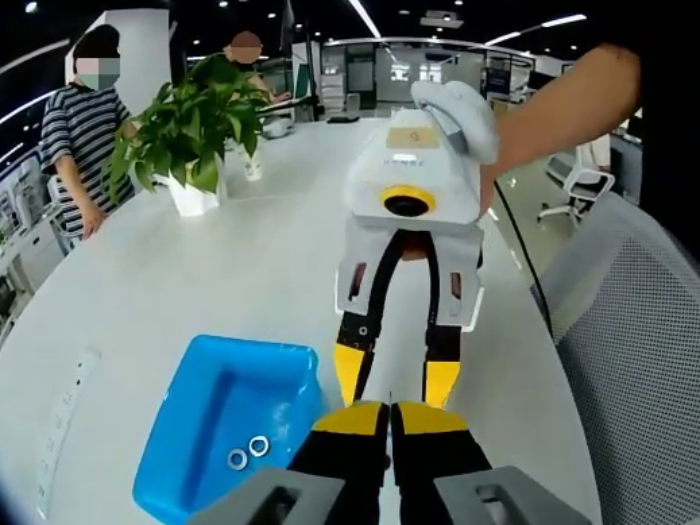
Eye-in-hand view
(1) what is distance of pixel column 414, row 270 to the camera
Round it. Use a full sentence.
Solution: Looking through the camera, pixel column 414, row 270 is about 36 centimeters away.
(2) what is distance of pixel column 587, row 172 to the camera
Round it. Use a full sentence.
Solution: Looking through the camera, pixel column 587, row 172 is about 127 centimeters away.
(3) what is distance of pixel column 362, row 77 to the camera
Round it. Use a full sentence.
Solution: Looking through the camera, pixel column 362, row 77 is about 465 centimeters away.
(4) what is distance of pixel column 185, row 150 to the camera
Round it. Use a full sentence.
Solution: Looking through the camera, pixel column 185, row 150 is about 45 centimeters away.
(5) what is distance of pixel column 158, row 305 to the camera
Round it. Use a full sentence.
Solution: Looking through the camera, pixel column 158, row 305 is about 35 centimeters away.
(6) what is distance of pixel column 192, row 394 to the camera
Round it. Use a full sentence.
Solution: Looking through the camera, pixel column 192, row 394 is about 20 centimeters away.
